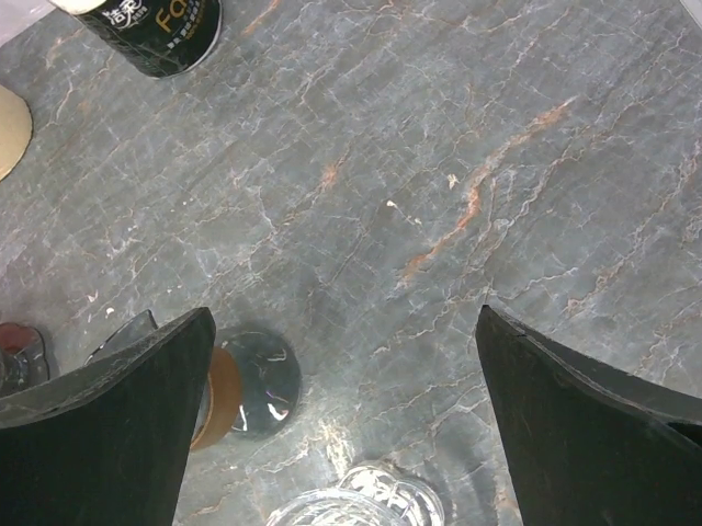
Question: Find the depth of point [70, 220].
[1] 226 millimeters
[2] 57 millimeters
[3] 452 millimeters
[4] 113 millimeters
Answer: 3

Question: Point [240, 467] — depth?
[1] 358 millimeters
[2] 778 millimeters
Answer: 1

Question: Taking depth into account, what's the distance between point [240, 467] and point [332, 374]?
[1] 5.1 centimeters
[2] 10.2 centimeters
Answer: 2

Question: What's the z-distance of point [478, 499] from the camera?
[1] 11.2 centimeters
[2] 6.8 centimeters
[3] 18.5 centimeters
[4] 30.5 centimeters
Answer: 4

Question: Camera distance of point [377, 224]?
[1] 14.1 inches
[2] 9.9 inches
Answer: 1

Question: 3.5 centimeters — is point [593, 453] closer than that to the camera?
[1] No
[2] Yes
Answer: 1

